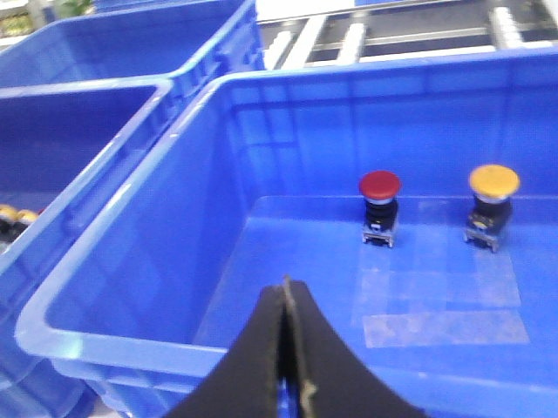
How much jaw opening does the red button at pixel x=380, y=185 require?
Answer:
approximately 3.7 cm
